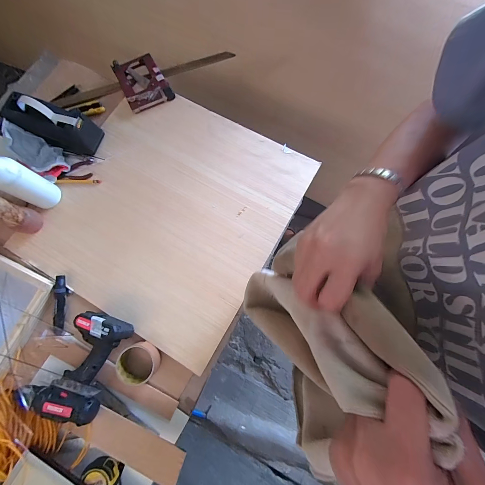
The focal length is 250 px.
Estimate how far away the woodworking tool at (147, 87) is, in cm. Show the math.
Edges: (115, 60), (140, 112)
Real size across the line of sight ≈ 16.6 cm
Apparent size = √((140 − 115)² + (112 − 60)²) = 58 px
Distance = focal length × real size / apparent size = 250 × 16.6 / 58 = 71.6 cm
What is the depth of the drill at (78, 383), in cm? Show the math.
Edges: (103, 312), (53, 421)
Real size across the line of sight ≈ 25.4 cm
Apparent size = √((103 − 53)² + (421 − 312)²) = 120 px
Distance = focal length × real size / apparent size = 250 × 25.4 / 120 = 52.9 cm
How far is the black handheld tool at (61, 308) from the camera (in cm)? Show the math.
Edges: (61, 275), (61, 334)
Real size across the line of sight ≈ 14.0 cm
Apparent size = 334 − 275 = 59 px
Distance = focal length × real size / apparent size = 250 × 14.0 / 59 = 59.3 cm
